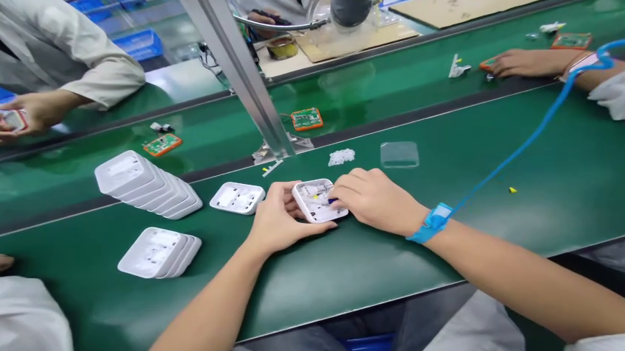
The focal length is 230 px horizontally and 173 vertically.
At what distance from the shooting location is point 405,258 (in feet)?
0.939

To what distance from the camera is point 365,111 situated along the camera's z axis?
2.583 feet

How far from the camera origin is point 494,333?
291 millimetres

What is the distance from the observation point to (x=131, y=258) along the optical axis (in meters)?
0.305

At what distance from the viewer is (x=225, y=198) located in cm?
39.8

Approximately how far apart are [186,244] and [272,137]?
10.13 inches

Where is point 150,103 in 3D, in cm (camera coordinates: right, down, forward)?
(-50.4, -28.7, 78.8)

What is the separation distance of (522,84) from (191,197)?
2.390ft

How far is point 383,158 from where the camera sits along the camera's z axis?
0.418 m

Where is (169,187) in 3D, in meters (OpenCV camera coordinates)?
(-0.211, 0.024, 0.346)

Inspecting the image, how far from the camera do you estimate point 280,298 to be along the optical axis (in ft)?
0.907

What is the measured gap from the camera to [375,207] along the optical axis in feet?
0.884

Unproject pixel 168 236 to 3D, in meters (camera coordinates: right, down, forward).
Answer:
(-0.206, 0.117, 0.321)

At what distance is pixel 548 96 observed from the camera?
18.36 inches
